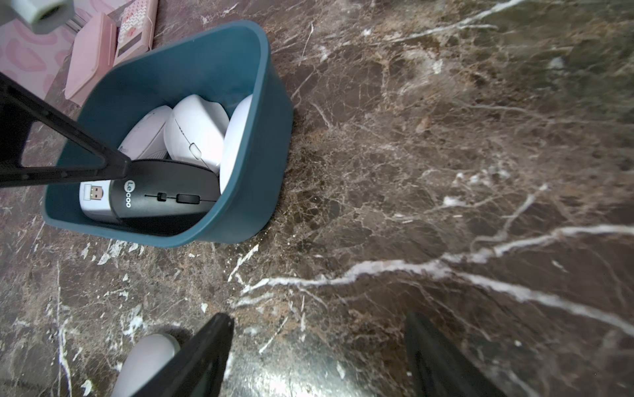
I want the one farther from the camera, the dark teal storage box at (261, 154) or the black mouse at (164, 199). I'd go with the black mouse.
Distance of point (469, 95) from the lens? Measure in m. 0.155 meters or so.
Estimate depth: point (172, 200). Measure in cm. It's roughly 18.2 centimeters from the lens.
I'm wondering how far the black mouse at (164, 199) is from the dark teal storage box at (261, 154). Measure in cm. Estimated: 9.8 centimeters.
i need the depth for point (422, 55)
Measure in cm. It's 17.8 centimeters away.
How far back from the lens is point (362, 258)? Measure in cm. Depth: 15.1 centimeters.
